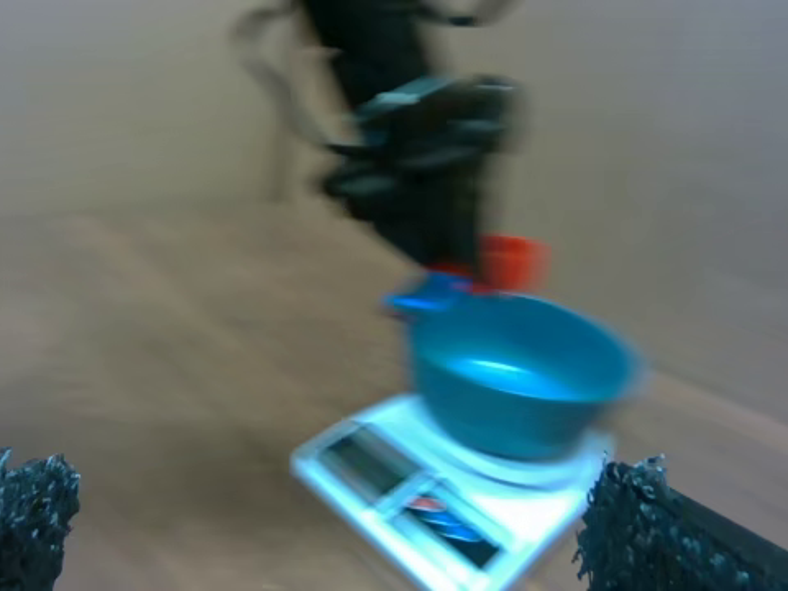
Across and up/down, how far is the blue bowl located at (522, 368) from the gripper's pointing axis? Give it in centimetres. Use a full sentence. The sideways and vertical offset from the gripper's axis to the blue bowl located at (522, 368) is 15.7 centimetres to the right and 17.7 centimetres down.
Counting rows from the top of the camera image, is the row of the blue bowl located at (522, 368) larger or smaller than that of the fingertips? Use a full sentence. The row number is smaller for the blue bowl located at (522, 368).
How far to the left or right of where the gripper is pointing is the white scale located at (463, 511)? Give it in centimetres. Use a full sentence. The arm's lateral step to align the jaws with the white scale located at (463, 511) is 7.9 centimetres to the right.
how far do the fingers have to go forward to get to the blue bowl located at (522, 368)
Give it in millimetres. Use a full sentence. In the pointing direction, the distance still to close between the jaws and the blue bowl located at (522, 368) is 318 millimetres.
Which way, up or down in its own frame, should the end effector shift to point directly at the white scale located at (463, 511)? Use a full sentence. In gripper coordinates, pointing straight at the white scale located at (463, 511) requires the gripper to move down.
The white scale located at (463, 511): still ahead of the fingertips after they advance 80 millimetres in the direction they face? yes
